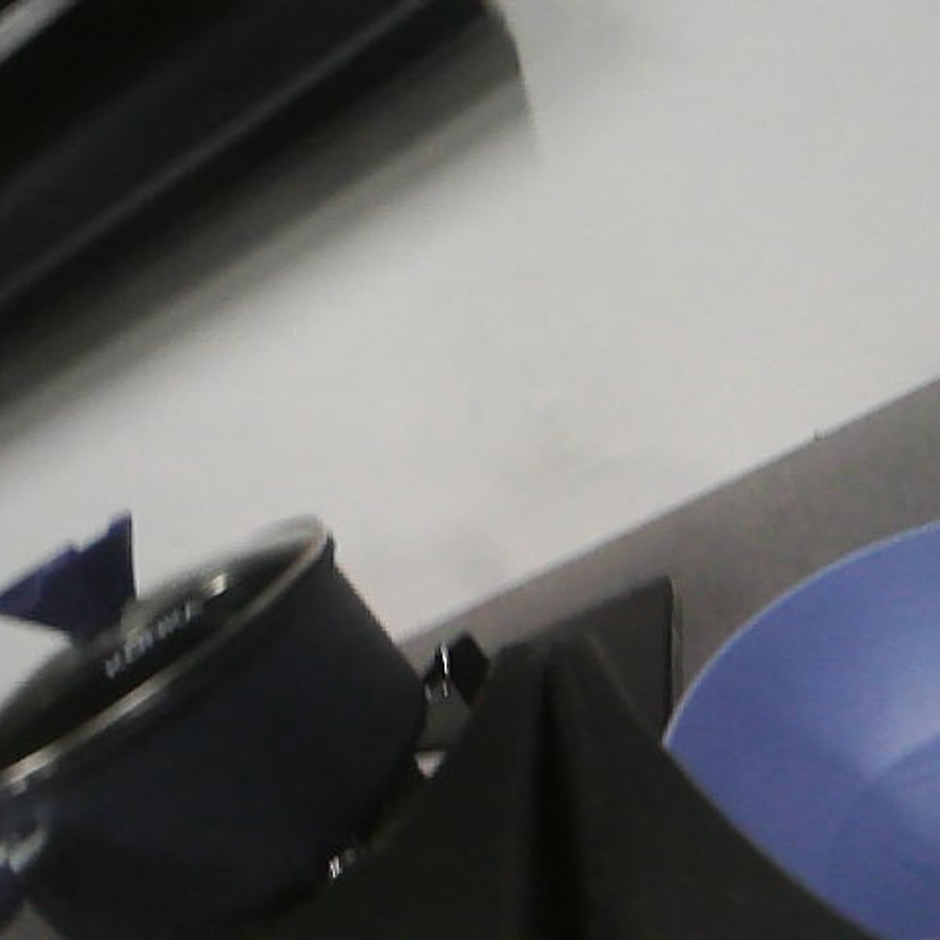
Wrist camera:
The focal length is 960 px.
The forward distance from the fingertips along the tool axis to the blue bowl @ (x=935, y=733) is 5.7 inches.
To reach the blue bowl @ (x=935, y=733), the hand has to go right.
